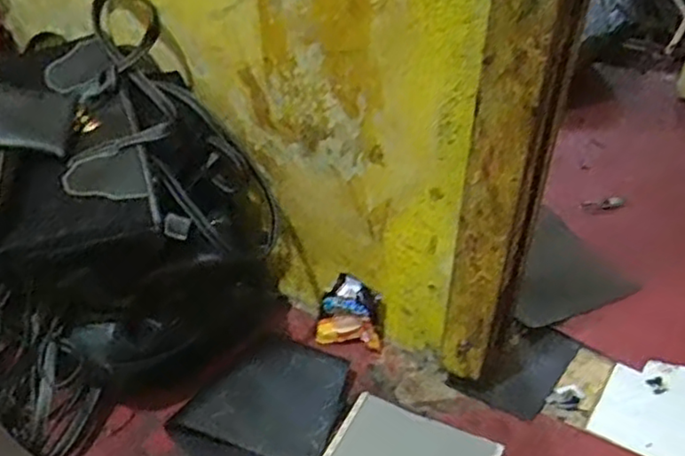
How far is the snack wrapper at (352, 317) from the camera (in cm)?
99.9
